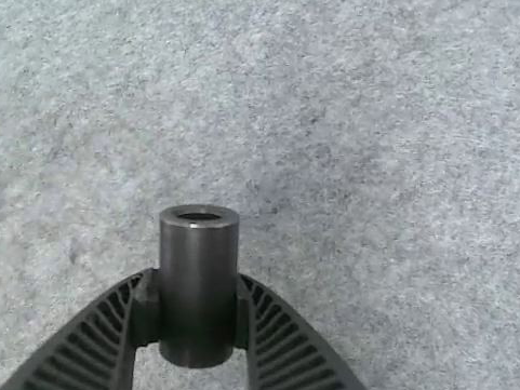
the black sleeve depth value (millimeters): 120
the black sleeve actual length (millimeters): 43
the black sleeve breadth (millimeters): 19
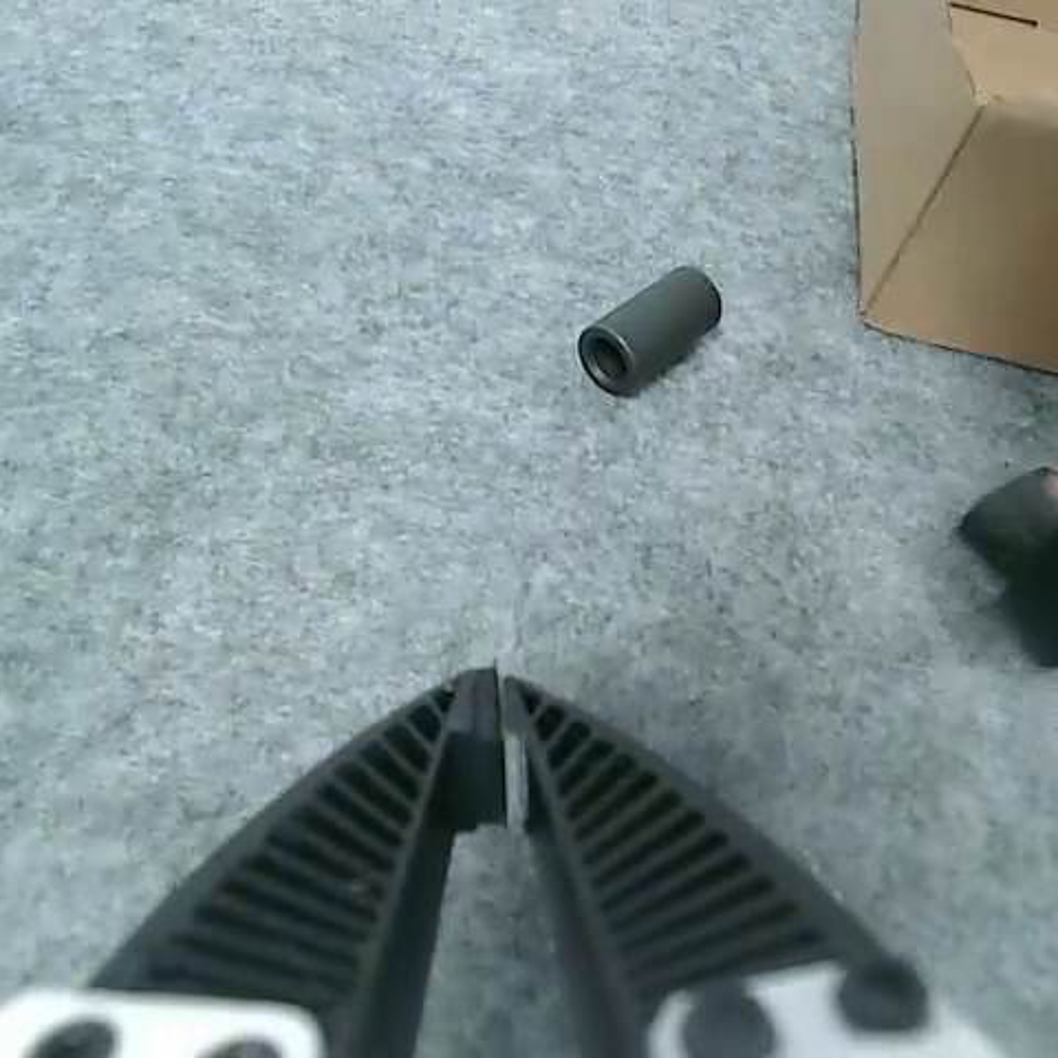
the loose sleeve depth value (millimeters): 190
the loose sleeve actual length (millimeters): 32
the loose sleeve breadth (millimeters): 15
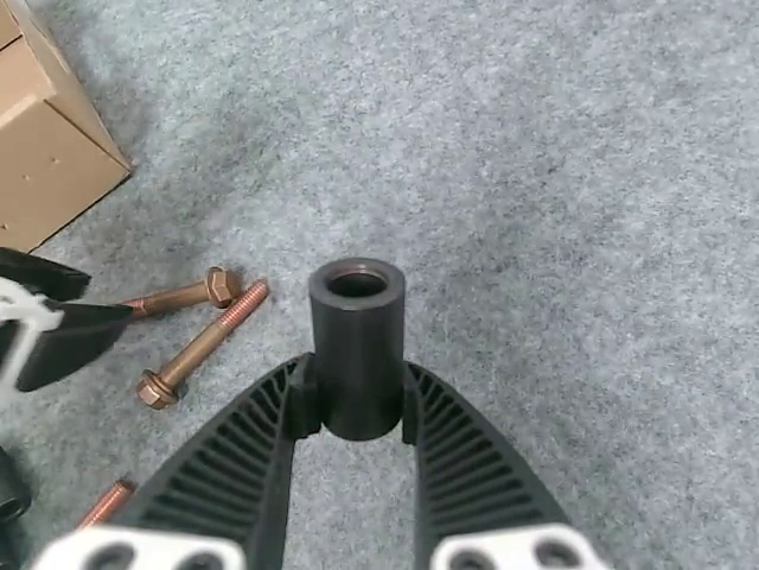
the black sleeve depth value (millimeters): 109
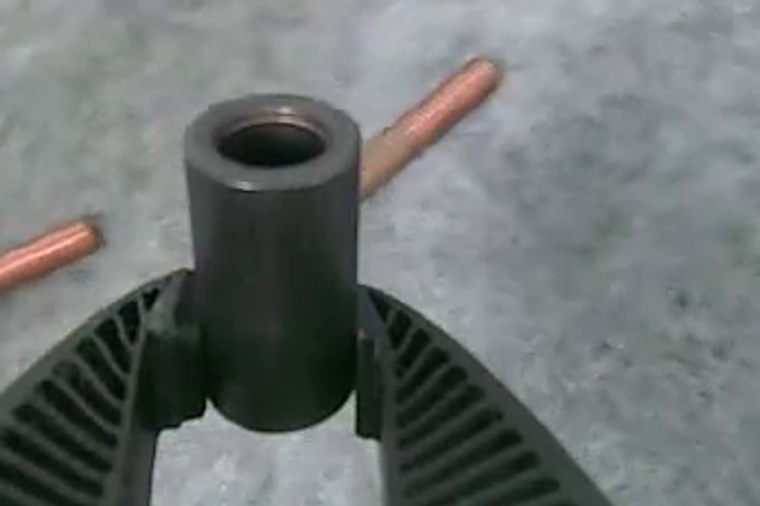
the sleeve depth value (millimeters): 107
